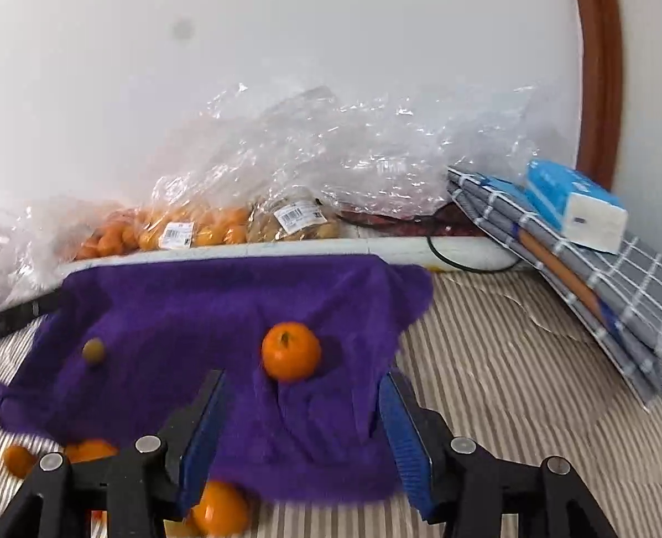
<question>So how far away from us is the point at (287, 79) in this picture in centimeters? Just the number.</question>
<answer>40.4</answer>
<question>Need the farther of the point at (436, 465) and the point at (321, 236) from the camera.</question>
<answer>point at (321, 236)</answer>
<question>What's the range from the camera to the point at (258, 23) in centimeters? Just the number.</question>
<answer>35.8</answer>
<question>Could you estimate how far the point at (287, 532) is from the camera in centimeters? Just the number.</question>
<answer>15.4</answer>
